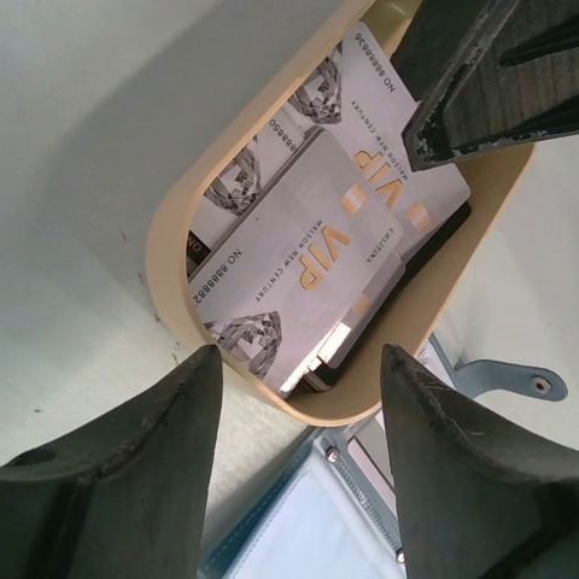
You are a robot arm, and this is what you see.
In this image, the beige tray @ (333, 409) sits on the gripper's right.
